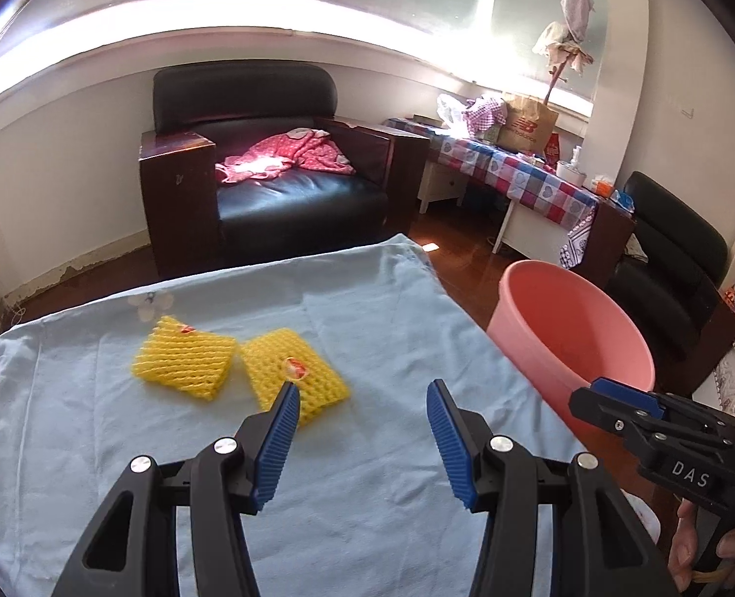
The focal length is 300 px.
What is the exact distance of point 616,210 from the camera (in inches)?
35.75

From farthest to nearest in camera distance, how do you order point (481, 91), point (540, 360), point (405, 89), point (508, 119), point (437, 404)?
1. point (481, 91)
2. point (405, 89)
3. point (508, 119)
4. point (540, 360)
5. point (437, 404)

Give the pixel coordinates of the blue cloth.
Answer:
[195,424]

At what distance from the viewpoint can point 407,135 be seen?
0.917 m

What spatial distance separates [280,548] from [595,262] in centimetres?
142.3

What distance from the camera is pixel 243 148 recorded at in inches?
38.78

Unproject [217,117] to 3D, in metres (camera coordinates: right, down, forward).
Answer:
(-0.571, -0.700, 0.909)

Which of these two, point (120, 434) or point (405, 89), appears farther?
point (405, 89)

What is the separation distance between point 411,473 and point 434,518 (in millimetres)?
36

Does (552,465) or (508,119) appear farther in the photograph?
(508,119)

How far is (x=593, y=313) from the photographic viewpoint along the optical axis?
0.343 metres

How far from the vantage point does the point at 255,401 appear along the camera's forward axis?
7.82 inches

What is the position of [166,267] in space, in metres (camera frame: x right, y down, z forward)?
(-0.507, -0.085, 0.642)

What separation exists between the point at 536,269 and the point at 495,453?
35.0 cm

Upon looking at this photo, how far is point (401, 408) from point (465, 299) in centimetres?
102.2

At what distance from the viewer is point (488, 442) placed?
74 mm

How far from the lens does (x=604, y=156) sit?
123.4 centimetres

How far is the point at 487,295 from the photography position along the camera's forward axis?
1218mm
